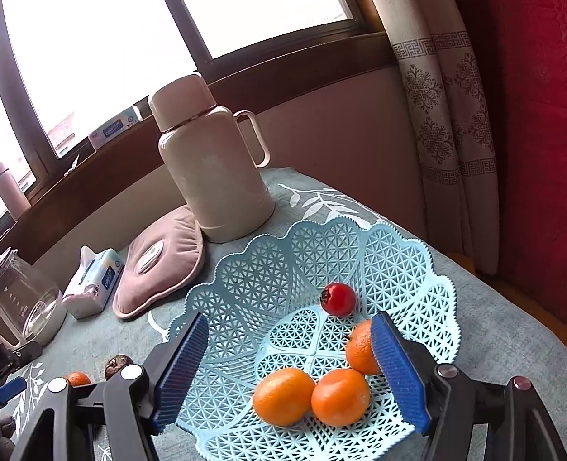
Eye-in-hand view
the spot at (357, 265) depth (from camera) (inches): 9.4
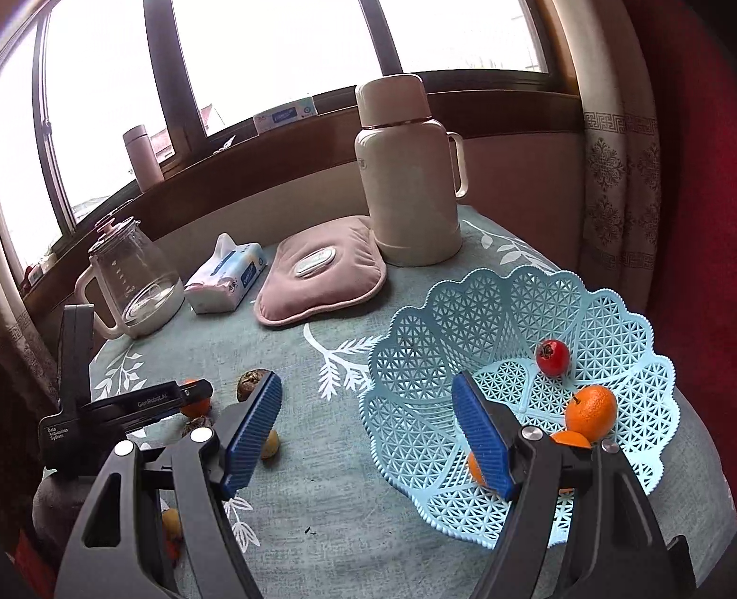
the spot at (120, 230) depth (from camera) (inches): 13.2
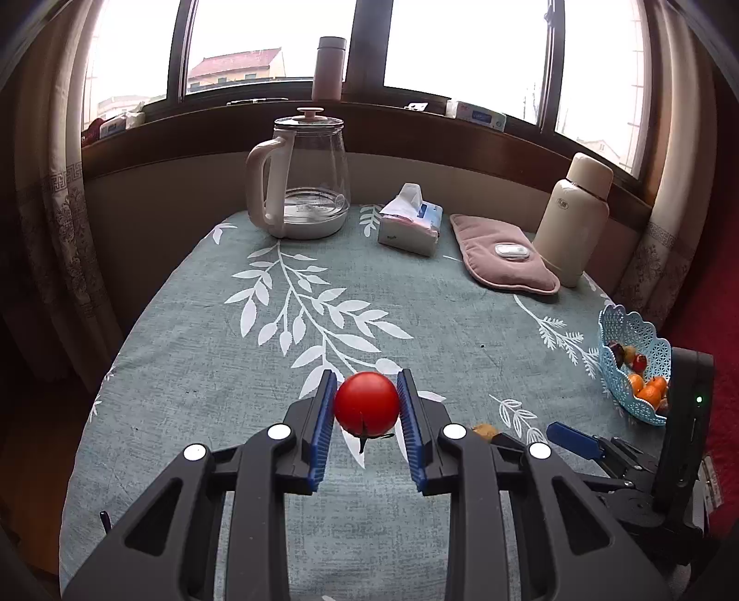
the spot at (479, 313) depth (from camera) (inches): 13.5
